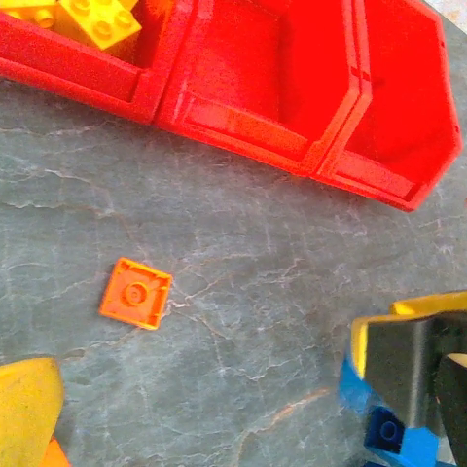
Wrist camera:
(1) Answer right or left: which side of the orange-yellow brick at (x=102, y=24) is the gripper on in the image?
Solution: Right
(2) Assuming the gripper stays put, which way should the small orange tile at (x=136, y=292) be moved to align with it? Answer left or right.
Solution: Right
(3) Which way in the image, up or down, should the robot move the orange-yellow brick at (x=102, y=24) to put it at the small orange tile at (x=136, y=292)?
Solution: Down
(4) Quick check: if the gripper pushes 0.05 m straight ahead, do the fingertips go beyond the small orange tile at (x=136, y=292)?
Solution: No
